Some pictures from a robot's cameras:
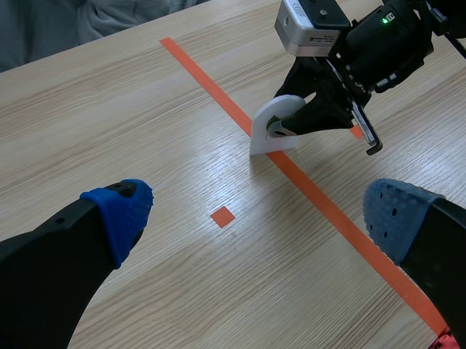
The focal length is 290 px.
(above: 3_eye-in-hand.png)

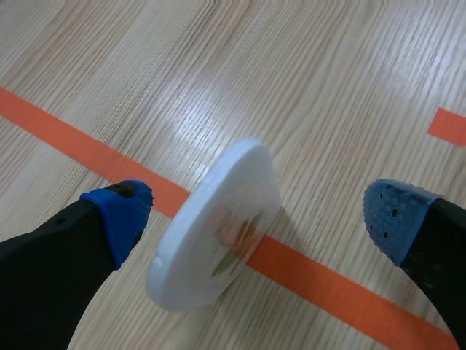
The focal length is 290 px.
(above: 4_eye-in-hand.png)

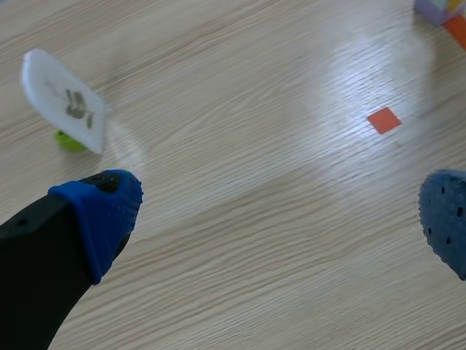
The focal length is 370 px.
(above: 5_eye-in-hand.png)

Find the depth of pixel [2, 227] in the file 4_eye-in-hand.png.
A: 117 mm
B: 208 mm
B
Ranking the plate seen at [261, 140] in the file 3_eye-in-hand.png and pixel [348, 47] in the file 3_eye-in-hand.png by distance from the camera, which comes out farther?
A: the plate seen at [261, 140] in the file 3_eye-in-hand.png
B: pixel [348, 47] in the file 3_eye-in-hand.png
A
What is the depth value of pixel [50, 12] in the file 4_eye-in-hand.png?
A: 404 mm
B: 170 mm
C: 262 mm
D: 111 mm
C
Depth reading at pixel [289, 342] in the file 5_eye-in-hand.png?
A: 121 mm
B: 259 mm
B
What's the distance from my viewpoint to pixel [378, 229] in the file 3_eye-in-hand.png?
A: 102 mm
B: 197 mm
A
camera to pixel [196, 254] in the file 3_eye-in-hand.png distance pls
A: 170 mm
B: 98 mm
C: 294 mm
C
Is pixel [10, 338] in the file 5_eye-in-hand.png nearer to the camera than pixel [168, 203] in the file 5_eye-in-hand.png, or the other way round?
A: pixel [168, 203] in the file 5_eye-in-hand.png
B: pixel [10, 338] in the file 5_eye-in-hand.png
B
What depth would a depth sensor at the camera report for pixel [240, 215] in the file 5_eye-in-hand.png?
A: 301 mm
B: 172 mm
A
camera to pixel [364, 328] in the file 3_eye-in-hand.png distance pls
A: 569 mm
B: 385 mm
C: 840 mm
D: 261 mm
D
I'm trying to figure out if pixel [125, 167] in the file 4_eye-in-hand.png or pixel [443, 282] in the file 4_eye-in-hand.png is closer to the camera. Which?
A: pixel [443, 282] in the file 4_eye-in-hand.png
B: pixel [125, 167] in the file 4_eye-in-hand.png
A
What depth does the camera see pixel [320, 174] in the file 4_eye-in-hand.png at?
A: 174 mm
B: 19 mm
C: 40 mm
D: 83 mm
A
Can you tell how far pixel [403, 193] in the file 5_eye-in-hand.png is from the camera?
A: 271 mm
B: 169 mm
A
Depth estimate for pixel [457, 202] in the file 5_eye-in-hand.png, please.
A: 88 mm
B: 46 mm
A
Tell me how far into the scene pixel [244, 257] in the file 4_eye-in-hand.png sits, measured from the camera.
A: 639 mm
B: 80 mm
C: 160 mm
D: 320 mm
C
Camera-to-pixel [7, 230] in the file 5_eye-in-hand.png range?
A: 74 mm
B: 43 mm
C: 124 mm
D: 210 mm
A
